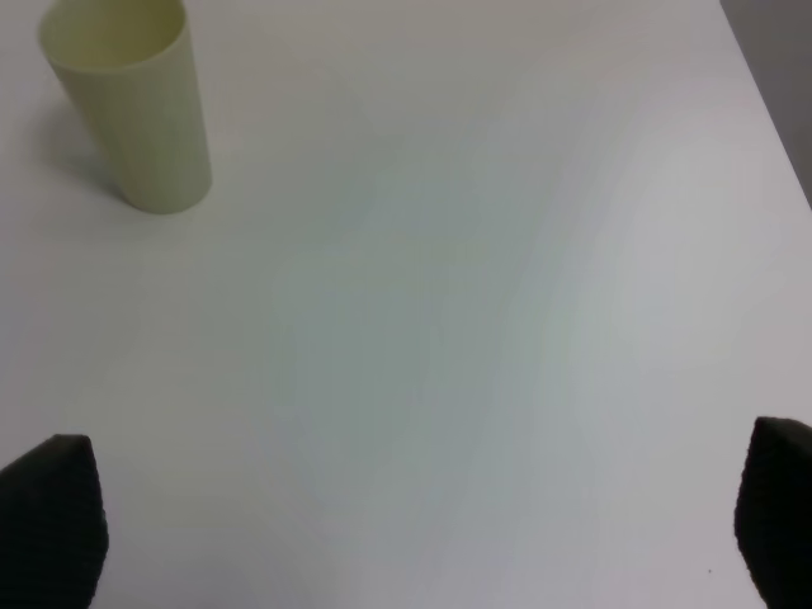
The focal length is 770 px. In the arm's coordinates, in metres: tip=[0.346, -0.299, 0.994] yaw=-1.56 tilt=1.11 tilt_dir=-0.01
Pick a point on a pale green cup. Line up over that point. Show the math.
Pale green cup: pixel (119, 53)
Where the gripper would land: below the picture
Error right in the picture ≈ -0.146 m
Error up in the picture ≈ 0.333 m
Picture right, in the arm's axes = (cos(yaw), sin(yaw)) = (cos(-1.56), sin(-1.56)) = (0.011, -1.000)
Picture up, in the arm's axes = (-sin(yaw), cos(yaw)) = (1.000, 0.011)
Move = error right × picture right + error up × picture up = -0.146 × (0.011, -1.000) + 0.333 × (1.000, 0.011) = (0.331, 0.150) m
Target = tip + move = (0.346, -0.299) + (0.331, 0.150) = (0.677, -0.149) m
Distance to move = √(0.331² + 0.150²) = 0.363 m
Lined up already (within 0.02 m)? 0.363 ≥ 0.02, so no
